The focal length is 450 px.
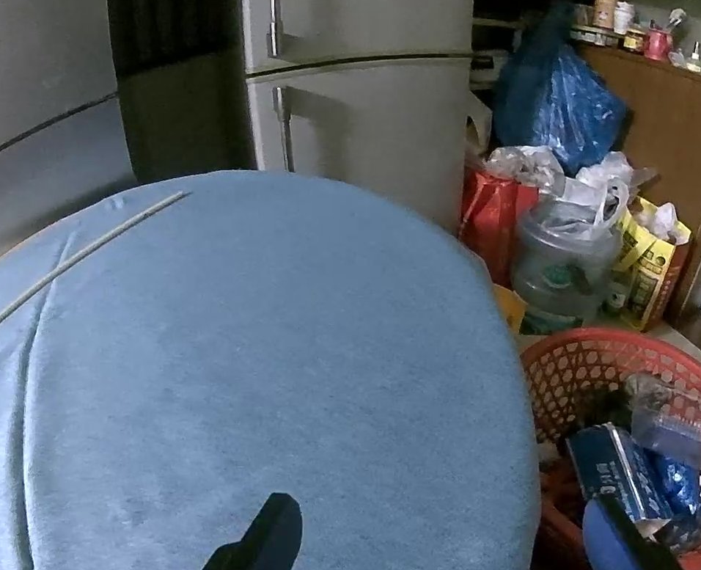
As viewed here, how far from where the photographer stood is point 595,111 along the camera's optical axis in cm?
109.1

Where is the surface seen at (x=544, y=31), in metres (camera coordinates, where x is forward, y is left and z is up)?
(1.143, -0.531, 0.814)

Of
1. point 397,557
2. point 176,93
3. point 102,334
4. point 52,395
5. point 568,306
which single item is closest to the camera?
point 397,557

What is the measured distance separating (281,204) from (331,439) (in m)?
0.343

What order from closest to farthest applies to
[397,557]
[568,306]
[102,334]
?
[397,557], [102,334], [568,306]

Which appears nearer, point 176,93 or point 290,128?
point 290,128

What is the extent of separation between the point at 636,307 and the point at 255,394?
47.58 inches

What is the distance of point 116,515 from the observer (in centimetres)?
20.9

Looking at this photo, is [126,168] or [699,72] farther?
[699,72]

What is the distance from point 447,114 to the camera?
0.996m

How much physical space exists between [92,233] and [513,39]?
1393 mm

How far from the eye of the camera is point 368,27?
0.811 m

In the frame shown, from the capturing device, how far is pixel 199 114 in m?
1.286

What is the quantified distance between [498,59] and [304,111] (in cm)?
80.5

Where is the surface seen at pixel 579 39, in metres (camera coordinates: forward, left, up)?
(1.149, -0.655, 0.823)

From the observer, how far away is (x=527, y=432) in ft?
0.745

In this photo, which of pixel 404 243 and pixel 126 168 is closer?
pixel 404 243

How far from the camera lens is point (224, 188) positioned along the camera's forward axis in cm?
60.2

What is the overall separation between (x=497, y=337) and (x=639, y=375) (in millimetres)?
173

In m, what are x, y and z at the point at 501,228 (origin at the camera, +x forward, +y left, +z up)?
(1.089, -0.373, 0.151)

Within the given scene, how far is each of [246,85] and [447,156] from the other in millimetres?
511

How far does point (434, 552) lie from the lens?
177mm

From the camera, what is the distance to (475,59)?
127.4cm
